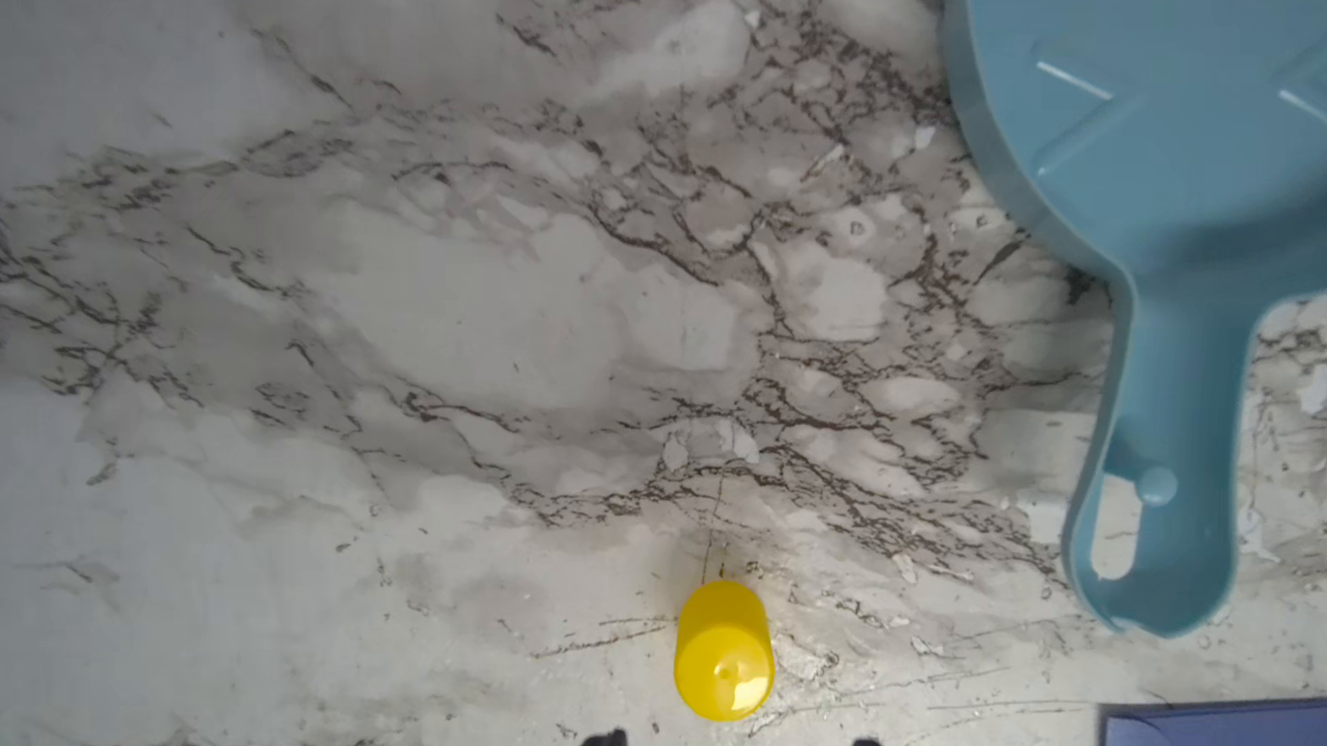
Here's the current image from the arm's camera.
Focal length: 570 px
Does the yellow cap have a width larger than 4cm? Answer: No
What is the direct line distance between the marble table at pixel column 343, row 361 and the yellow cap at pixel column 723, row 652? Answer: 12.7cm
